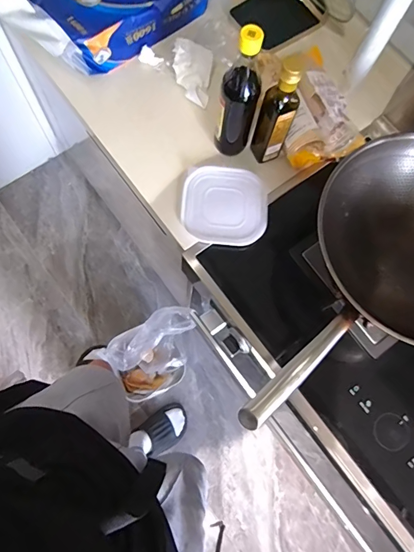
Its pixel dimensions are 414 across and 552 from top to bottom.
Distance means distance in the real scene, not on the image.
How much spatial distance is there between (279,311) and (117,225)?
0.961 metres

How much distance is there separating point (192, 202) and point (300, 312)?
0.385m

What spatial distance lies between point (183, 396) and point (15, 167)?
44.80 inches

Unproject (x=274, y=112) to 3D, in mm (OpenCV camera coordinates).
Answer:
(107, -260, 623)

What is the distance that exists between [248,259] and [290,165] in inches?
12.00

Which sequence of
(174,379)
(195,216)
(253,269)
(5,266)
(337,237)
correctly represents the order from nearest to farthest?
(337,237) < (195,216) < (253,269) < (174,379) < (5,266)

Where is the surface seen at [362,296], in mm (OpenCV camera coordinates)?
(229, 30, 579)

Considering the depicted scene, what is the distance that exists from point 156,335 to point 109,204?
0.723 m

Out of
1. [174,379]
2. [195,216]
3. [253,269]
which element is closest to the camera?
[195,216]

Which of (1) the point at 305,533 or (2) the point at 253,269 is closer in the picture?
(2) the point at 253,269

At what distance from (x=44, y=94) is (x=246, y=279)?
39.80 inches

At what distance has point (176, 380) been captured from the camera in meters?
1.191

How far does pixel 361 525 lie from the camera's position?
4.161 ft

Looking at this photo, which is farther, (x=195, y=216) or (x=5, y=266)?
(x=5, y=266)

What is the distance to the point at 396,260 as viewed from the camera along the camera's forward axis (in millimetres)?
657

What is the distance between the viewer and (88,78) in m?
0.786

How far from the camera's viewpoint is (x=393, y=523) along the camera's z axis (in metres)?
0.595

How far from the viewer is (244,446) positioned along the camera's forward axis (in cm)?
139.5

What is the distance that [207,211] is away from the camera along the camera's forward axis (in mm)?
717

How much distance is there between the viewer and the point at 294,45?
82.4cm

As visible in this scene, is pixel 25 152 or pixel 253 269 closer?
pixel 253 269

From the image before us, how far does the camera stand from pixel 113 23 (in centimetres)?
71.7

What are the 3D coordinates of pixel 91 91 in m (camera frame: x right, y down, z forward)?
(-0.239, -0.381, 0.802)
